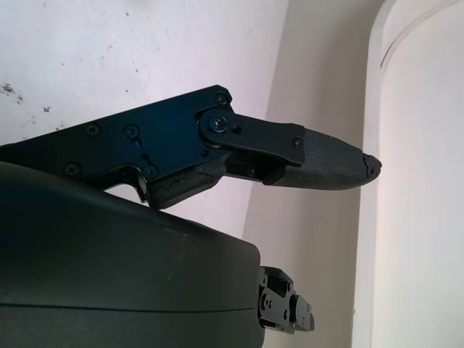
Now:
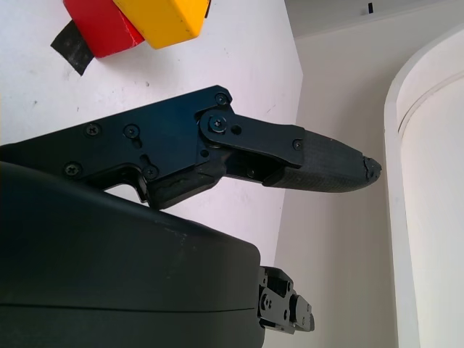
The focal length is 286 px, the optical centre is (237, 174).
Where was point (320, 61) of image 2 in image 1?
out of view
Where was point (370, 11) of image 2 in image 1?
out of view
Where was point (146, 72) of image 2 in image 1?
out of view
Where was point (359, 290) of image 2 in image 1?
[330, 211]
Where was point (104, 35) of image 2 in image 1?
out of view
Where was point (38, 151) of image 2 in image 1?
on the gripper
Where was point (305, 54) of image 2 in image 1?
out of view
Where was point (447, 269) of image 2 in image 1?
[409, 193]
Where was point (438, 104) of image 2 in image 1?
[426, 33]
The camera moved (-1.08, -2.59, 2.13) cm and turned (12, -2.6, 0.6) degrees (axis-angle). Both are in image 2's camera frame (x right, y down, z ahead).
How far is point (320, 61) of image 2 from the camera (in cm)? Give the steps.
Match in image 1: out of view, so can't triangulate
Depth: about 95.5 cm
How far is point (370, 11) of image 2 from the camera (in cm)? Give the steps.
Match in image 1: out of view, so can't triangulate
Depth: about 95.4 cm
